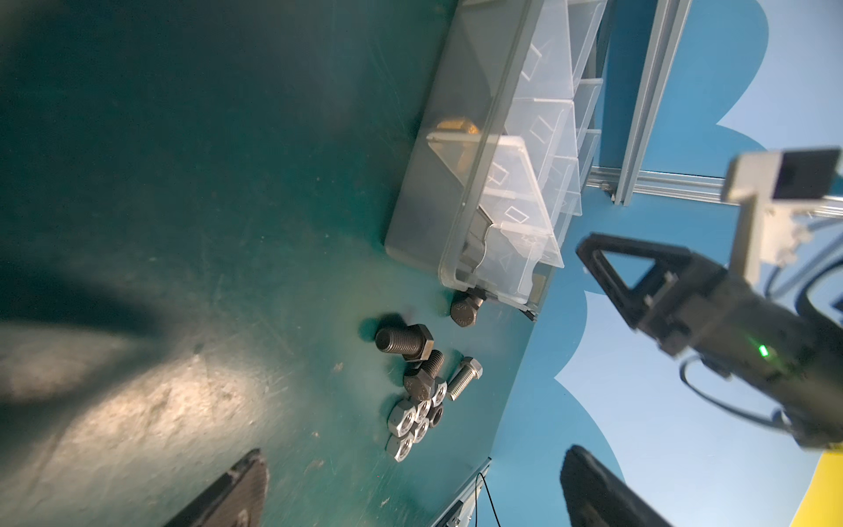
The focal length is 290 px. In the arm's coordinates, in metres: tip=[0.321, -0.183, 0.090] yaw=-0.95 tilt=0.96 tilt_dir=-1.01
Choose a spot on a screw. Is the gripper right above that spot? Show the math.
Screw: pixel (470, 372)
Going straight down, the gripper lands at: (280, 345)
Offset right in the picture ≈ 0.181 m
Offset up in the picture ≈ -0.160 m
Picture right, in the arm's axes = (cos(yaw), sin(yaw)) = (cos(-0.95), sin(-0.95)) = (0.582, -0.813)
Picture up, in the arm's axes = (-sin(yaw), cos(yaw)) = (0.813, 0.582)
Move = offset right × picture right + offset up × picture up = 0.181 × (0.582, -0.813) + (-0.160) × (0.813, 0.582) = (-0.025, -0.240) m
Goal = tip + move = (0.321, -0.183) + (-0.025, -0.240) = (0.296, -0.423) m
Length of the move = √((-0.025)² + (-0.240)²) = 0.241 m
Lined up (within 0.02 m)? 0.241 ≥ 0.02, so no
